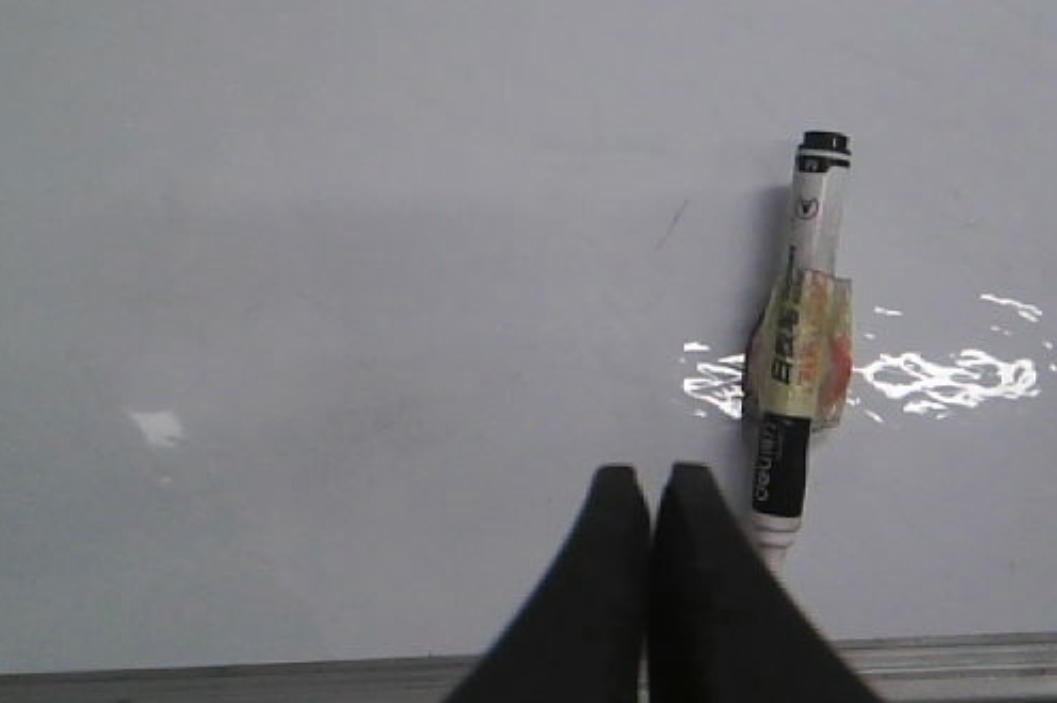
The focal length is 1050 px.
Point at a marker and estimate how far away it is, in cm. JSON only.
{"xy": [793, 348], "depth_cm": 28.5}
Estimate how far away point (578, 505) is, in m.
0.308
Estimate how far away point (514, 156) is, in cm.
31.2
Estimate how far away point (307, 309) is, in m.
0.308
